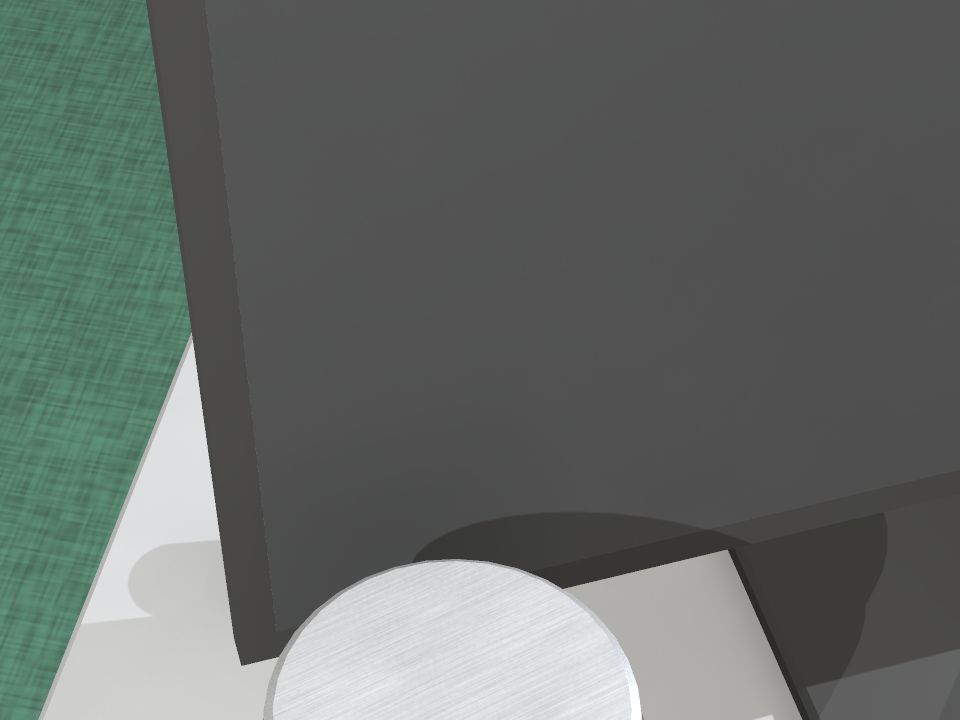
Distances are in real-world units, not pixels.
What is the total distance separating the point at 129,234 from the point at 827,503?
1540 millimetres

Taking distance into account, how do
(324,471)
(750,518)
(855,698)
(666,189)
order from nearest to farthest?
1. (666,189)
2. (324,471)
3. (750,518)
4. (855,698)

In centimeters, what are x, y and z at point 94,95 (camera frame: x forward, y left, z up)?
(217.5, 34.8, 23.8)

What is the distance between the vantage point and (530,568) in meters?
0.561

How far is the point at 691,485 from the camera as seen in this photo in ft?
1.821

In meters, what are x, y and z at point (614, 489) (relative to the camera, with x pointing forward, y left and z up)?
(0.547, -0.031, -0.029)

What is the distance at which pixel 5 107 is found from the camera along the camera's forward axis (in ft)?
7.101

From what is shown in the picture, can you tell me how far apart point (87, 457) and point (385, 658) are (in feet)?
4.770

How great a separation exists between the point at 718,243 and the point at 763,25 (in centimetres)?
5.8

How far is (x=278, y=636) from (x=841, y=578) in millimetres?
184

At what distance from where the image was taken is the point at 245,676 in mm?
657

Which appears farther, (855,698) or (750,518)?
(855,698)

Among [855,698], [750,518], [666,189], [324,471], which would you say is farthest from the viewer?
[855,698]

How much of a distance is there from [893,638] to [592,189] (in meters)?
0.230

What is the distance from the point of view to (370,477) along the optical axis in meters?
0.519

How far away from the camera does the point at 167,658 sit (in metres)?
0.660

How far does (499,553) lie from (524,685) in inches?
3.15

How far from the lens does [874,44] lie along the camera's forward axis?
46.3 centimetres

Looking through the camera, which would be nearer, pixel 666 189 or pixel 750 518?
pixel 666 189

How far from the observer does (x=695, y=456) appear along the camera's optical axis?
1.794 ft

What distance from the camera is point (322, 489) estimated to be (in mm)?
517

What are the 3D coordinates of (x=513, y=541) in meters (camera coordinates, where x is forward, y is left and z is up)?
(0.551, -0.008, -0.041)

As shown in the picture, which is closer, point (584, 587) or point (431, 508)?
point (431, 508)
